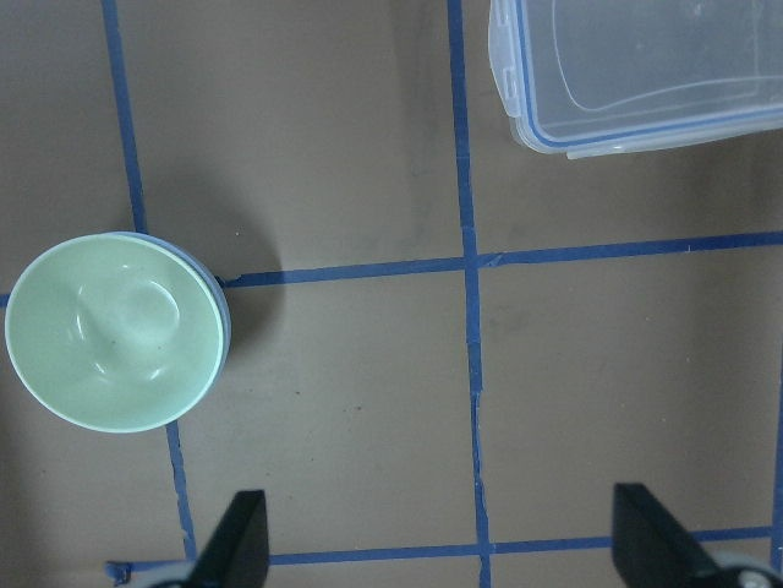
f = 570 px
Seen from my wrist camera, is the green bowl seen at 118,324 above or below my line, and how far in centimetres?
0.5 cm up
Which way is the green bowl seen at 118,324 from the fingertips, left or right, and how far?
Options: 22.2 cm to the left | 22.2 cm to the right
22.2 cm to the left
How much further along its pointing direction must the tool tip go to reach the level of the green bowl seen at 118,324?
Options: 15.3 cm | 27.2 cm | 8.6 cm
27.2 cm
